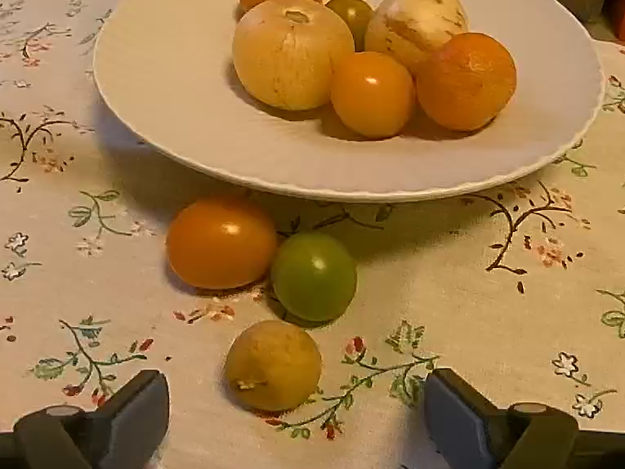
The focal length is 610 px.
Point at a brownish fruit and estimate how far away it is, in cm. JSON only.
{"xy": [273, 366], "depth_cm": 15.7}
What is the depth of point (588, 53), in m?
0.23
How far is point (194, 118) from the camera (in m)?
0.22
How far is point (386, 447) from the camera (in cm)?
15.5
